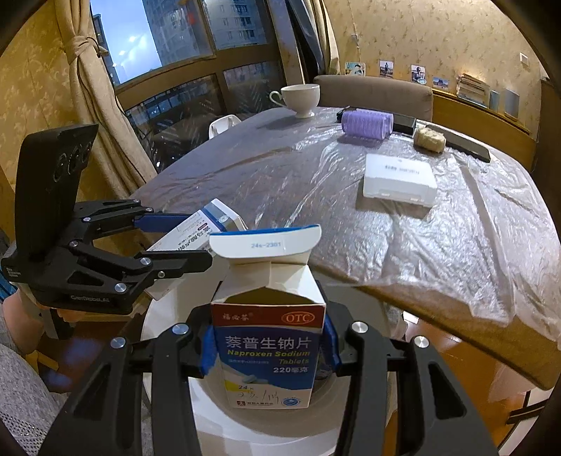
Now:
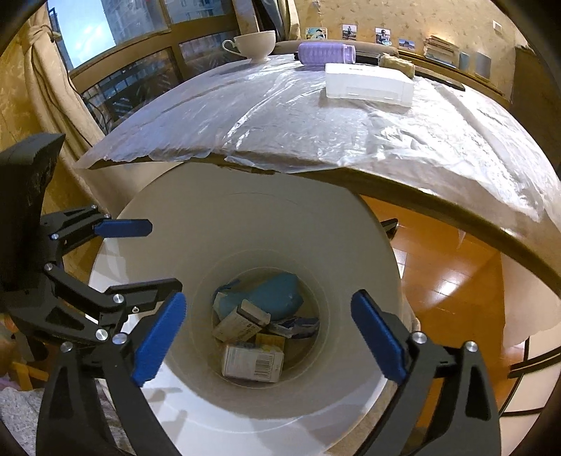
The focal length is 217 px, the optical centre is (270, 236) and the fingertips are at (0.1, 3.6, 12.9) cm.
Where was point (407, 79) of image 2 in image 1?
[432, 178]
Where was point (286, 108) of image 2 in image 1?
[328, 208]
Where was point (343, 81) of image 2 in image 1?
[378, 184]
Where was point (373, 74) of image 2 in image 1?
[404, 176]
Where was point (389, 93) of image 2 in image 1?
[414, 195]
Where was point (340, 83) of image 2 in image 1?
[375, 185]
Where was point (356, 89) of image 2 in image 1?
[388, 191]
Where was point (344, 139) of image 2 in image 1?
[368, 256]
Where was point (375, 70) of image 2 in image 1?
[407, 168]
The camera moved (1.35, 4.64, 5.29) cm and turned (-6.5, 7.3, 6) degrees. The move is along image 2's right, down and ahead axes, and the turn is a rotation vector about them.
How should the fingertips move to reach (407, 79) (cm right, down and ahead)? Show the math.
Match in image 1: (432, 178)
Lens distortion: too large to triangulate
Estimated depth: about 12.3 cm
Right of the camera: about 12.1 cm
Down from the camera: about -13.8 cm
From the fingertips = (right, down, depth) - fingertips = (12.1, -13.8, 12.3) - (0.1, 3.6, 12.9) = (12.0, -17.4, -0.6) cm
If I closed now, would that point be between the fingertips? no
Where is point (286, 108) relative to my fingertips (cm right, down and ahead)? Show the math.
Match in image 1: (328, 208)
Lens distortion: too large to triangulate
Estimated depth: about 14.9 cm
Right of the camera: about 1.3 cm
Down from the camera: about -10.0 cm
From the fingertips = (right, down, depth) - fingertips = (1.3, -10.0, 14.9) - (0.1, 3.6, 12.9) = (1.2, -13.6, 2.0) cm
If I closed now, would that point be between the fingertips? no
